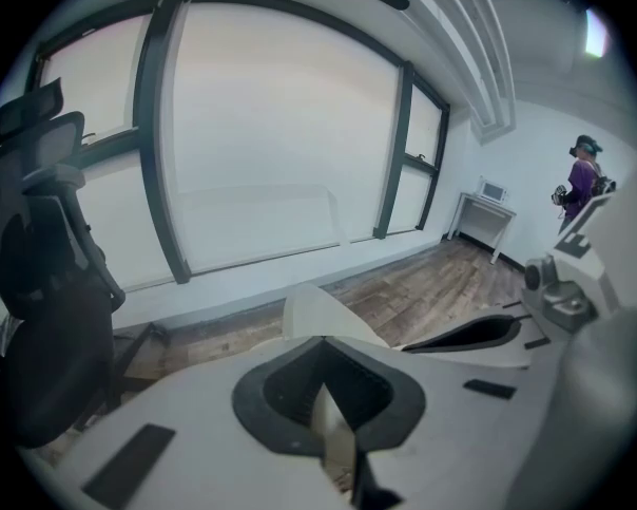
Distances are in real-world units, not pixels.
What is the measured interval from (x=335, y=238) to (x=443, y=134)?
1873 millimetres

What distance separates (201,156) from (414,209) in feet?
7.049

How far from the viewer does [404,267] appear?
128.4cm

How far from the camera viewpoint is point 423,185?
1.657m

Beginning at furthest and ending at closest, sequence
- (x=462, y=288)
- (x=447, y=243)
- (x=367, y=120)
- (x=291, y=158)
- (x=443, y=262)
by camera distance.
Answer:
(x=447, y=243)
(x=443, y=262)
(x=462, y=288)
(x=367, y=120)
(x=291, y=158)

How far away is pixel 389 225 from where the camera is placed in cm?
165.7

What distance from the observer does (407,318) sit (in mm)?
823

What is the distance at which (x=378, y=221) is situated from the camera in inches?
59.47

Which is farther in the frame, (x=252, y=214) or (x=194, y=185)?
(x=252, y=214)

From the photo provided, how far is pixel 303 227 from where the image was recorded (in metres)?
1.147

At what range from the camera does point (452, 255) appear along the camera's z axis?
1626 mm

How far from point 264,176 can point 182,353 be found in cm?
100.4

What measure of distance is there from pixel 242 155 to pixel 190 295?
812 millimetres

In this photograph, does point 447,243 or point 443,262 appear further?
point 447,243

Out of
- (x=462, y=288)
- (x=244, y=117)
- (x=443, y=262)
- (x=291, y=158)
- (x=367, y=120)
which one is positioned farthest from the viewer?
(x=443, y=262)

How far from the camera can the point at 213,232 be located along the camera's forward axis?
853 mm

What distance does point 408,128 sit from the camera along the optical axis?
114.3 centimetres

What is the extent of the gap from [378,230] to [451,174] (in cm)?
125.8

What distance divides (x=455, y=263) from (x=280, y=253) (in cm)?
182.7

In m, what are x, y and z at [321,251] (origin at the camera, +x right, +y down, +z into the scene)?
(0.021, -0.025, 1.239)

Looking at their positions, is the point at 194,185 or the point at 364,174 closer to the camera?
the point at 194,185

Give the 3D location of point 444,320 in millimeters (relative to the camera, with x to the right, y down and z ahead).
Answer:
(793, 411, 804)

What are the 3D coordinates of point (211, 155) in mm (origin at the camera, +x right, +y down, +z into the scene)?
(-558, -519, 663)
